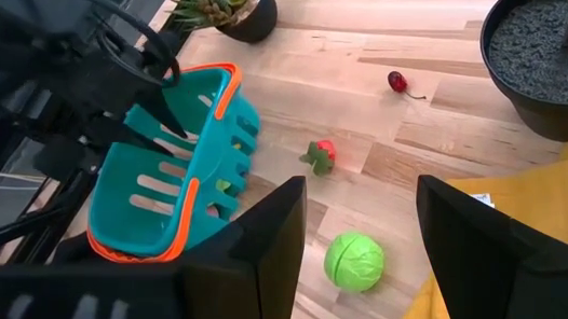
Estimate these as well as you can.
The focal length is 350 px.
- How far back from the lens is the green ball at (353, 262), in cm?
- 29.1 centimetres
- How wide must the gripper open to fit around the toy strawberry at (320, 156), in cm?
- 3.5 centimetres
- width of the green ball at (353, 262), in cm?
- 4.9 centimetres
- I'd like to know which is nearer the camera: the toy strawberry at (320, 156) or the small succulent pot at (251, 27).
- the toy strawberry
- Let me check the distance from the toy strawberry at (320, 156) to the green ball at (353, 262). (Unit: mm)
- 117 millimetres
